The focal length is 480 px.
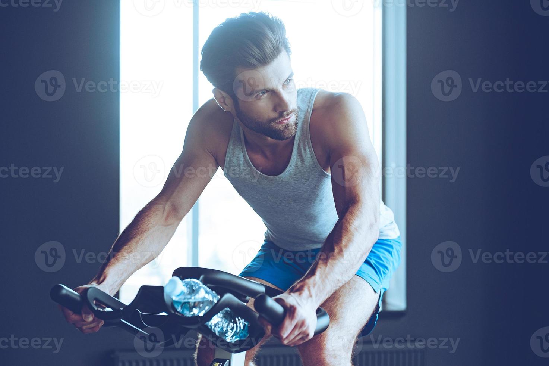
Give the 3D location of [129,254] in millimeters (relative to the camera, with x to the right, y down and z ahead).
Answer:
(-394, 196, 1308)

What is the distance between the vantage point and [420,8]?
110 inches

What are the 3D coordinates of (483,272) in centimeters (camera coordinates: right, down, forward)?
(123, 52, 281)

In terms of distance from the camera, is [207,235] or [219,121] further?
[207,235]

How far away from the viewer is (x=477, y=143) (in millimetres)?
2818

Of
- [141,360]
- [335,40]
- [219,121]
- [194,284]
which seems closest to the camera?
[194,284]

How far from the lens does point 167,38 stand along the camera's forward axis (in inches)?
104

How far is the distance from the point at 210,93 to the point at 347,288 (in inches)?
64.5

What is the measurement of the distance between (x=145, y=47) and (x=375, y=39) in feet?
4.42

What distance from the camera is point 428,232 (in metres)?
2.77

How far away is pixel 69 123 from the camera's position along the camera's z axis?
2453mm

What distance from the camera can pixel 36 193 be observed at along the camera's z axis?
2.42m

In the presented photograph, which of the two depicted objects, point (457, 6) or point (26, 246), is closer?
point (26, 246)

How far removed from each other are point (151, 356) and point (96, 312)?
164 cm

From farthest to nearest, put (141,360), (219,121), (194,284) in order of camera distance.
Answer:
1. (141,360)
2. (219,121)
3. (194,284)

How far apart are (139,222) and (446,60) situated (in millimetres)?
2159

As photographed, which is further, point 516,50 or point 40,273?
point 516,50

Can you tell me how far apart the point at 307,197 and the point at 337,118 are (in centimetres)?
26

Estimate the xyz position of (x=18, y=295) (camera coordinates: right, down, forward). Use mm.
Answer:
(-1277, 563, 2396)

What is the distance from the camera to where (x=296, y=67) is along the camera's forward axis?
2.72m

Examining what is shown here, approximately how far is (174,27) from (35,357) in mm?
1853

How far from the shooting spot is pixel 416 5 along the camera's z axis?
2.80 meters

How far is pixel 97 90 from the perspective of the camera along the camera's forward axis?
2.47m
